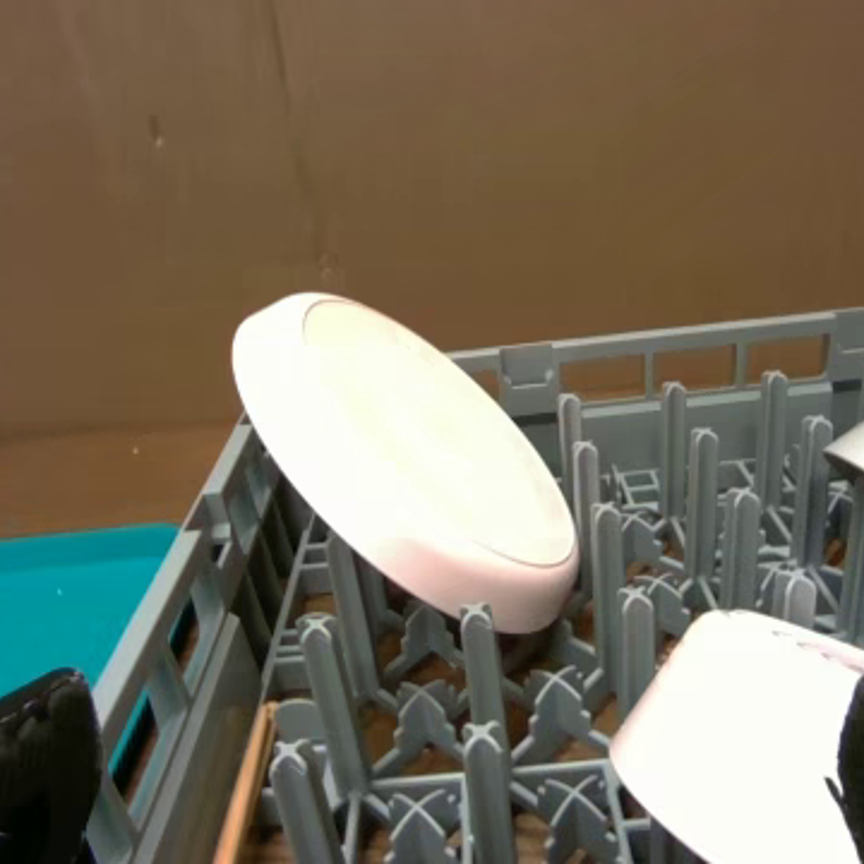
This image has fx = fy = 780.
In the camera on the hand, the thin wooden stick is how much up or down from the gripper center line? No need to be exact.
Offset is 17 centimetres down.
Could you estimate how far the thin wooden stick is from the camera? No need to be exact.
The thin wooden stick sits about 31 centimetres away.
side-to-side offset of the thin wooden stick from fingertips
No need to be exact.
My estimate is 8 centimetres left.
